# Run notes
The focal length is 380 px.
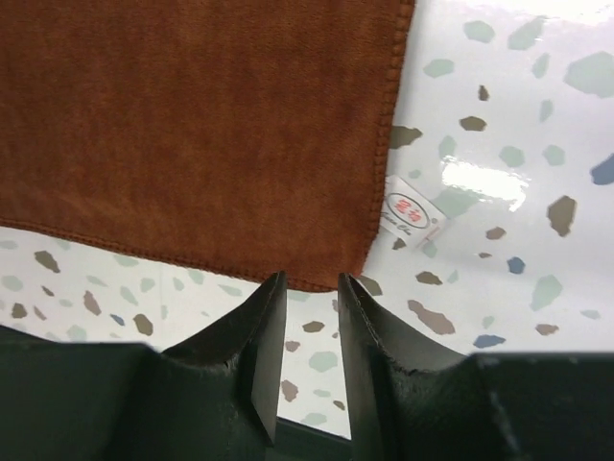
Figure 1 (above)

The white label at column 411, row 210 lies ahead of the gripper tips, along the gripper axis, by 0.05 meters.
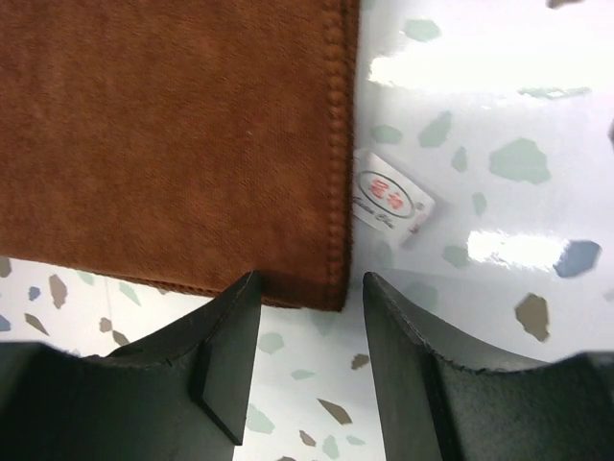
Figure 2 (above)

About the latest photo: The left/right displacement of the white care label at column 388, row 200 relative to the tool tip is 0.03 meters right.
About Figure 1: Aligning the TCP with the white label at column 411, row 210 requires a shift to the right.
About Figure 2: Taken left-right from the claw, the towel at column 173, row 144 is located 0.06 meters left.
